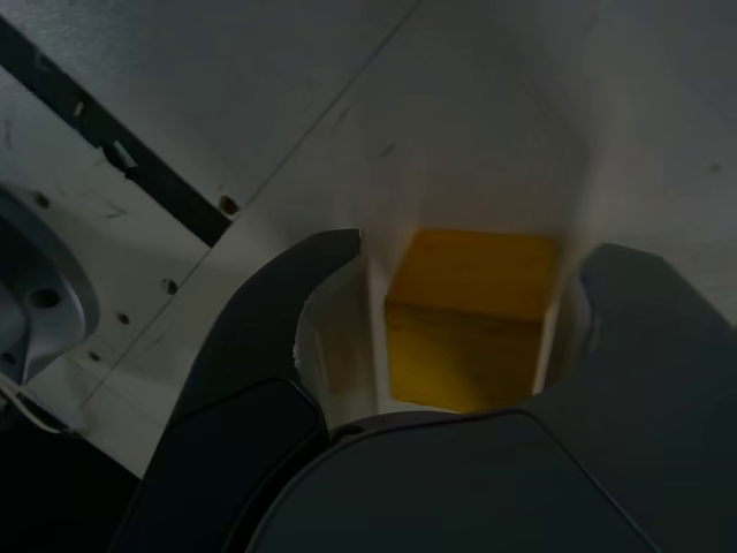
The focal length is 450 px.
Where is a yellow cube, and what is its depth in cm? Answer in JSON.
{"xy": [469, 293], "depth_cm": 11.4}
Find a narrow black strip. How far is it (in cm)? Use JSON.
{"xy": [21, 58], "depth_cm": 16.1}
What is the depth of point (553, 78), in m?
0.11
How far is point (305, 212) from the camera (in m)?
0.16
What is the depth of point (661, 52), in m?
0.10
